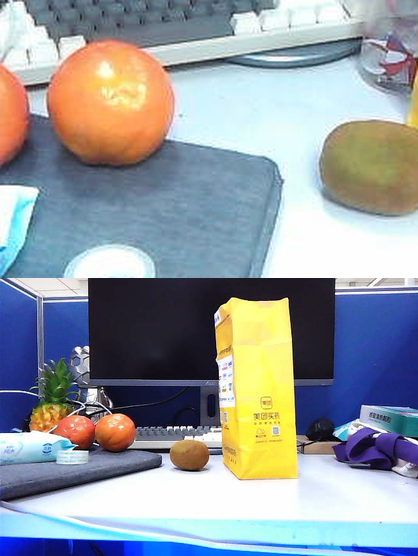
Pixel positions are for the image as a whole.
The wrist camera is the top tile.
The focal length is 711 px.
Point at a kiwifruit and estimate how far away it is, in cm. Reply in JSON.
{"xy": [381, 167], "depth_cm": 42.7}
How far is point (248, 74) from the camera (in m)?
0.59
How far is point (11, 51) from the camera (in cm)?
56.7
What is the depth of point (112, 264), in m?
0.37
